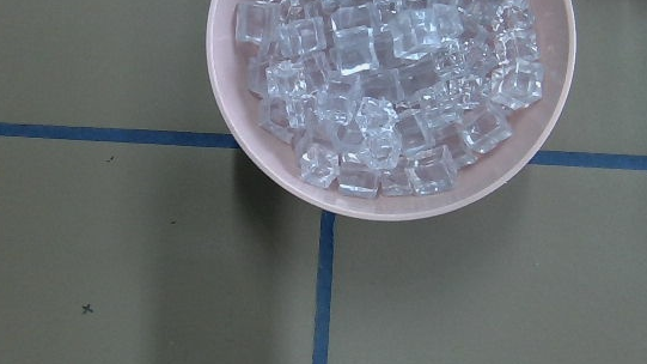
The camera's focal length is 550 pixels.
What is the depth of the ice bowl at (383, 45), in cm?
30.5
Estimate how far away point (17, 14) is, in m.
0.416
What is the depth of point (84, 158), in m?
0.404
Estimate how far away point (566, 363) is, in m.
0.378
